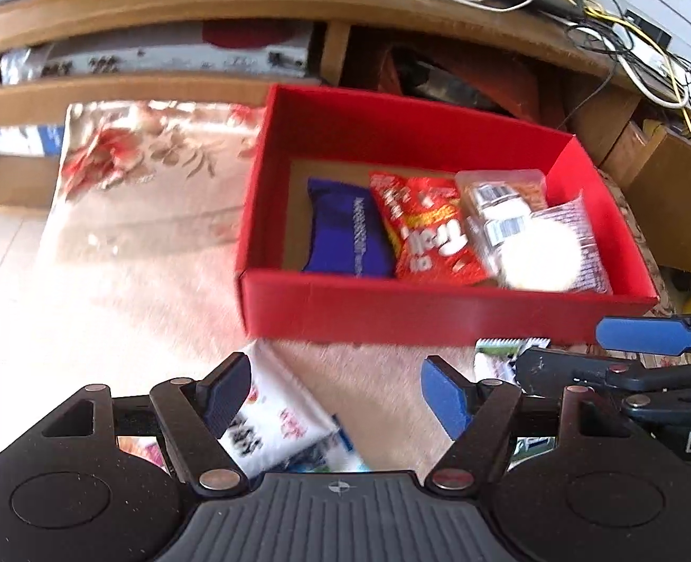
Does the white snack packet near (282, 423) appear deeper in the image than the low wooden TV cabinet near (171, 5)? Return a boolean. False
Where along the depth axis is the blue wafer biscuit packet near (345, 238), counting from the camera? 269mm.
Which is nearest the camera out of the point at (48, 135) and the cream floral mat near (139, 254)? The cream floral mat near (139, 254).
